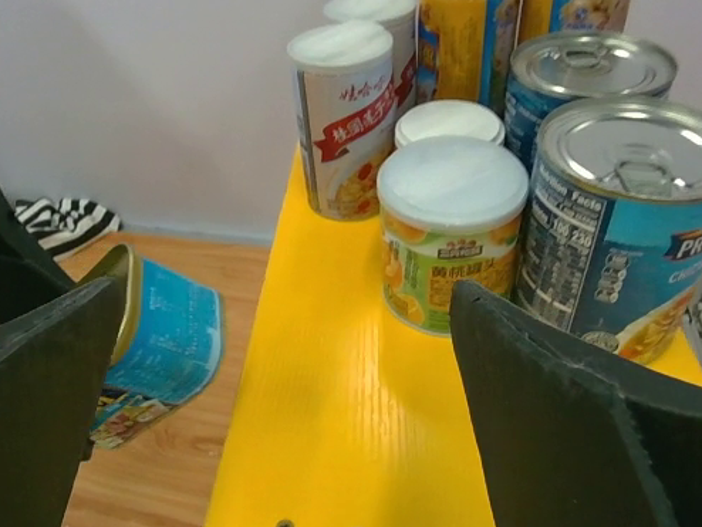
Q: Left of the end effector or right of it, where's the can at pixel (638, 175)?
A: The answer is right.
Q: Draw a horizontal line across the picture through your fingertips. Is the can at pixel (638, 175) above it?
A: Yes.
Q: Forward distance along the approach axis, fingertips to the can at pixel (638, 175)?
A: Around 78 mm to go.
